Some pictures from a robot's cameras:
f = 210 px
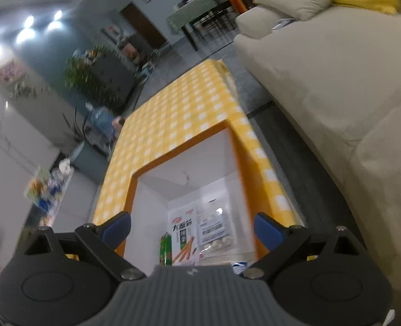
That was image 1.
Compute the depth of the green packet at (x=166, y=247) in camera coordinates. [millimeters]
Approx. 356 mm.
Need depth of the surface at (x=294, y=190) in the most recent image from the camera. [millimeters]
Approx. 741 mm.
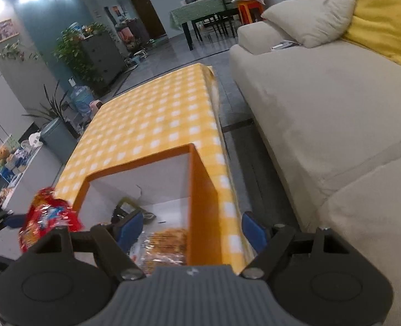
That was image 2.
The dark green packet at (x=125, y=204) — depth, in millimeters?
Approx. 357 mm.
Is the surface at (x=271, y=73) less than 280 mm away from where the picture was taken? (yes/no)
No.
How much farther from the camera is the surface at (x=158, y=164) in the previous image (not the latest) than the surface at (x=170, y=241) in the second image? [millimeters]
103 mm.
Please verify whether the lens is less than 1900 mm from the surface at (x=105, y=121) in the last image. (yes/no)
Yes.
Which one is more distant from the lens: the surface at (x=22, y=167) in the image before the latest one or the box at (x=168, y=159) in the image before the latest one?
The surface at (x=22, y=167) in the image before the latest one.
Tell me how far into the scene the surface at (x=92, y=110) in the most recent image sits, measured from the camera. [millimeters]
Approx. 1946 mm.
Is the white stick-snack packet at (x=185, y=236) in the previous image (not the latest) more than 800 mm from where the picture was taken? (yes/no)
No.
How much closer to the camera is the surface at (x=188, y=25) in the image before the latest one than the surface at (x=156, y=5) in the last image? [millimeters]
697 mm.
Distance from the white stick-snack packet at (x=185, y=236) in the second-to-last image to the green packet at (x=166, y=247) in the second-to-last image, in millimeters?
Approx. 42 mm.
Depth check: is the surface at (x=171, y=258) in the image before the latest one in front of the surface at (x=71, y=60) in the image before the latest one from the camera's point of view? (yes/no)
Yes.
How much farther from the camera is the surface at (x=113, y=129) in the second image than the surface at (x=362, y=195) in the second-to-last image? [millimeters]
406 mm.
